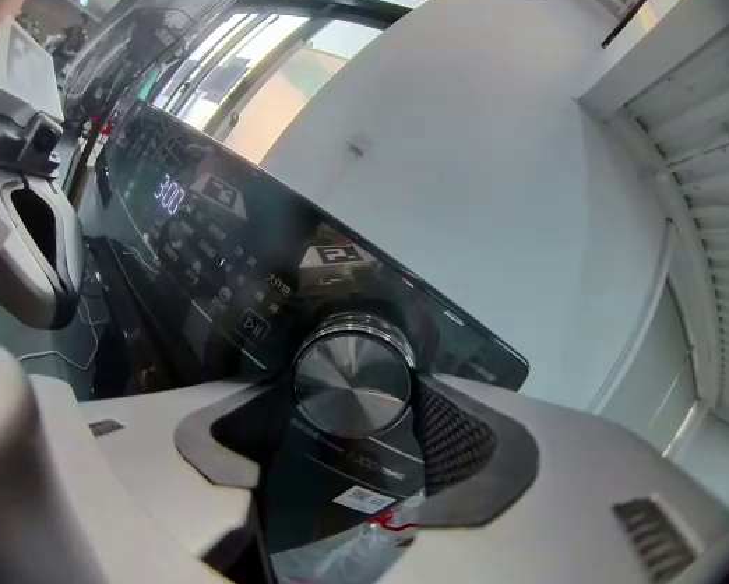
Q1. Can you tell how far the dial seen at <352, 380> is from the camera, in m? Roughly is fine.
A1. About 0.11 m.

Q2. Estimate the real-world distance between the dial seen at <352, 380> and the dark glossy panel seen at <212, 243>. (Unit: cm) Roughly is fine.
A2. My estimate is 13 cm.

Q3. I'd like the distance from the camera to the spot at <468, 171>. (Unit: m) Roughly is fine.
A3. About 0.77 m from the camera.

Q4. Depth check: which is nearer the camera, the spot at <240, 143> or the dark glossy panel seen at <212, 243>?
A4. The dark glossy panel seen at <212, 243> is closer to the camera.

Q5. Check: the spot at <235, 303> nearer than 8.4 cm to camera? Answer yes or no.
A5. no

